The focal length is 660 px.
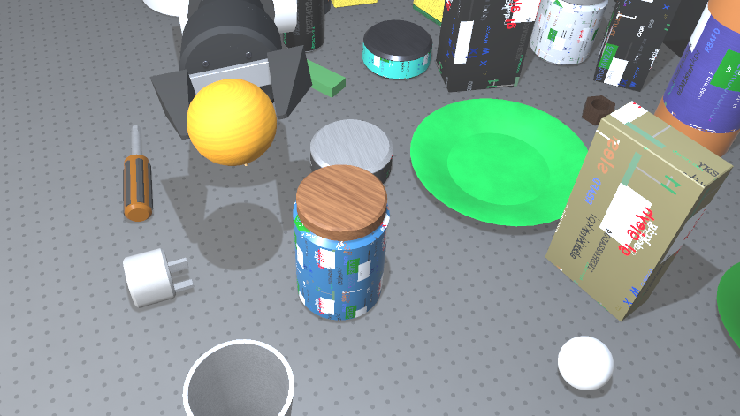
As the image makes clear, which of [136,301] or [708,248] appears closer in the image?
[136,301]

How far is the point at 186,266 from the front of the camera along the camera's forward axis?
571 millimetres

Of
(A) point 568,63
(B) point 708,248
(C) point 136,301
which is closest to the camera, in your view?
(C) point 136,301

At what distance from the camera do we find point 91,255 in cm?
60.6

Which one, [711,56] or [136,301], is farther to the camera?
[711,56]

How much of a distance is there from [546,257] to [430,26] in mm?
399

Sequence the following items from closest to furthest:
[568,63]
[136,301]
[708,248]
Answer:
1. [136,301]
2. [708,248]
3. [568,63]

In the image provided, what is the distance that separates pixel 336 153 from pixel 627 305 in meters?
0.305

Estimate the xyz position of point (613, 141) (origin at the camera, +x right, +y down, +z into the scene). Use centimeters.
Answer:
(18.5, -5.0, 50.3)

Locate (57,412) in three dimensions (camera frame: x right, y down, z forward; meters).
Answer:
(-0.241, 0.158, 0.505)

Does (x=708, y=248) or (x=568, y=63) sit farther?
(x=568, y=63)

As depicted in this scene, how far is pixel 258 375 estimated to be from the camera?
451 mm

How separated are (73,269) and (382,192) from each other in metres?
0.299

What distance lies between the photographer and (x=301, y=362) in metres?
0.544

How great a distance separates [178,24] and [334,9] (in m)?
0.210

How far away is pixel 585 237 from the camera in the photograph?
1.882 feet

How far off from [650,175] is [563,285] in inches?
6.18

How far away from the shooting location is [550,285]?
0.609 m

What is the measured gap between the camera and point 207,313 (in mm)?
571

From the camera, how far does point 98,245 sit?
2.013 ft

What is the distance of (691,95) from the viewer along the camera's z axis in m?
0.690

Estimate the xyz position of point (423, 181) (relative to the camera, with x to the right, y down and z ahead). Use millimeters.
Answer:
(53, -27, 663)
